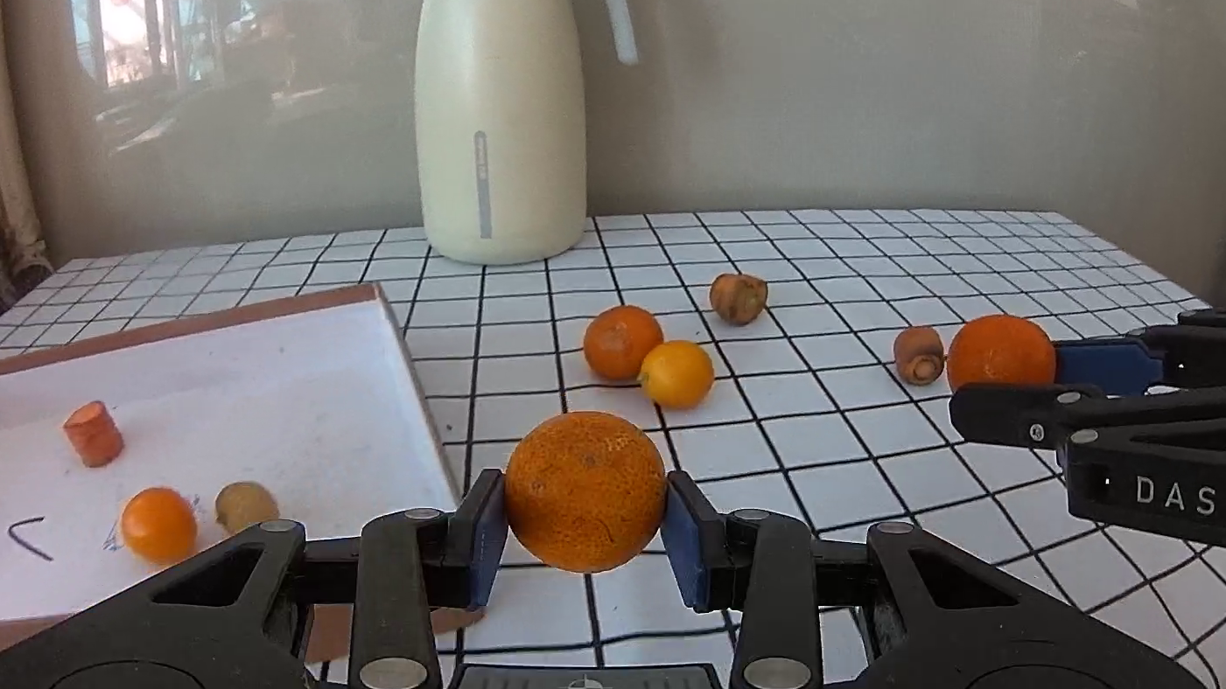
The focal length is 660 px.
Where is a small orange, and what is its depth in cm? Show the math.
Pixel: (622, 334)
Opposite edges: (596, 372), (643, 309)
Apparent size = √((643 - 596)² + (372 - 309)²) = 79 px
Real size ≈ 4.1 cm
Depth = focal length × real size / apparent size = 660 × 4.1 / 79 = 34.3 cm
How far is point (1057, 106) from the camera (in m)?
0.605
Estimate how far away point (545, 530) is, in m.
0.132
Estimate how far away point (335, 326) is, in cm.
35.4
